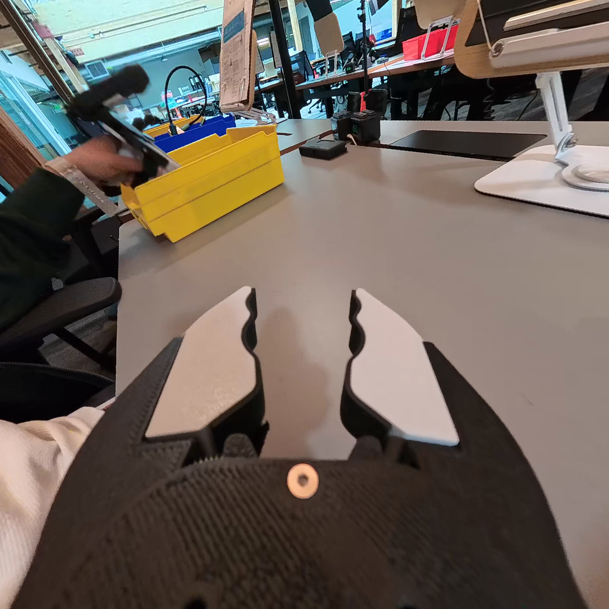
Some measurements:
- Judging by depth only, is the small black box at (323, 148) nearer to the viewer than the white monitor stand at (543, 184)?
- Nope
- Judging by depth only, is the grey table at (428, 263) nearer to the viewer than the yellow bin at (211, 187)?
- Yep
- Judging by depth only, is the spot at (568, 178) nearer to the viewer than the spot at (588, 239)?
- Nope
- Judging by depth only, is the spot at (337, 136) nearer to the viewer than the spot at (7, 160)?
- Yep
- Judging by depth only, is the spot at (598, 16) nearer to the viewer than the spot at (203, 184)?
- Yep
